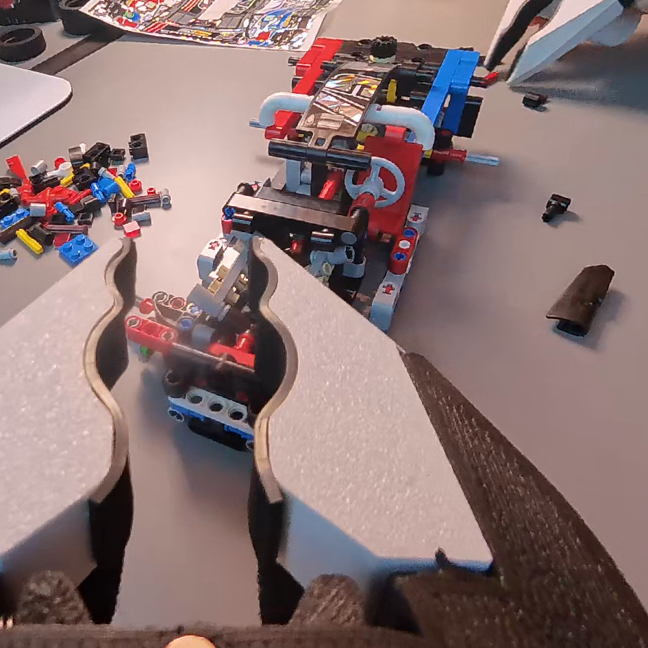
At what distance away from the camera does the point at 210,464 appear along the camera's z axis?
0.20m

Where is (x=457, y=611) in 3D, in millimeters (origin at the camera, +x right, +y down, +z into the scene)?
(13, 30, 66)

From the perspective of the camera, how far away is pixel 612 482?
211 mm

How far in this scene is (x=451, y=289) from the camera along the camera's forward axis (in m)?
0.26

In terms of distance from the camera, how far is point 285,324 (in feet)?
0.34

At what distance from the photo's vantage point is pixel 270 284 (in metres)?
0.11

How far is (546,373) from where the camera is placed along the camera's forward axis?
0.24 meters

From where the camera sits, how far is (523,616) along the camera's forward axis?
6.7 cm

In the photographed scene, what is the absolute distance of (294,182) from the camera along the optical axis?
0.24 metres

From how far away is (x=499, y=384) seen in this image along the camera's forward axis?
23.2 centimetres
